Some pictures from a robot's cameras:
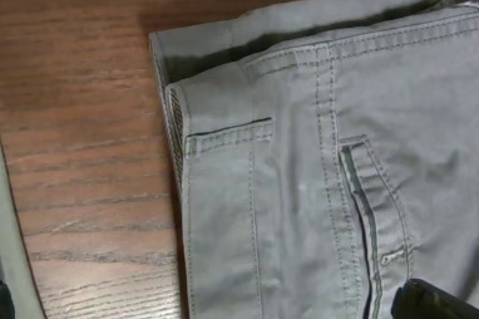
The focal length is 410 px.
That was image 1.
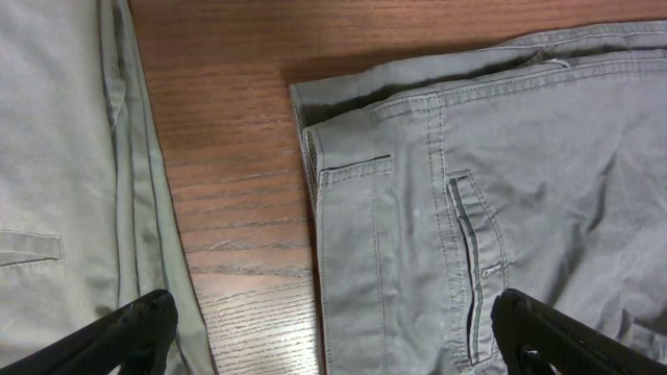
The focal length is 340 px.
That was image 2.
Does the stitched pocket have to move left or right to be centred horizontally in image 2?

Right

